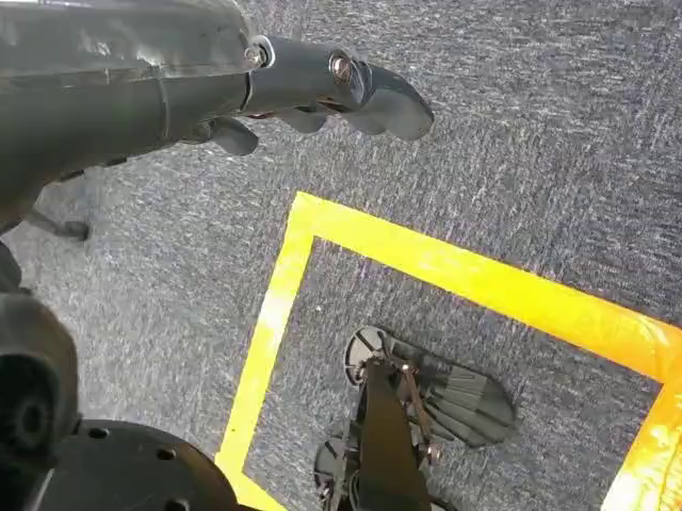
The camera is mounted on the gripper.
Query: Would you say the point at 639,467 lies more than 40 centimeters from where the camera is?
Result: Yes.
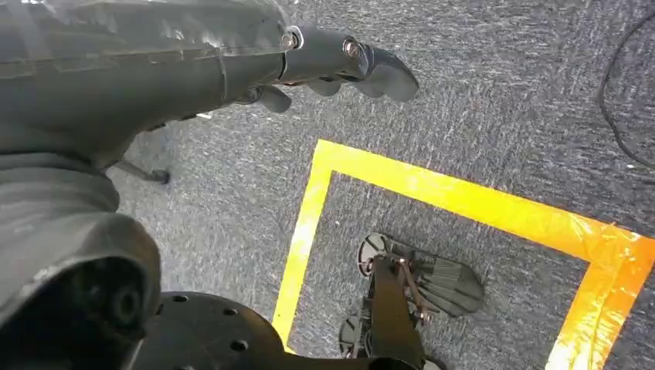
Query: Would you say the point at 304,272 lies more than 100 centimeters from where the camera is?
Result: No.
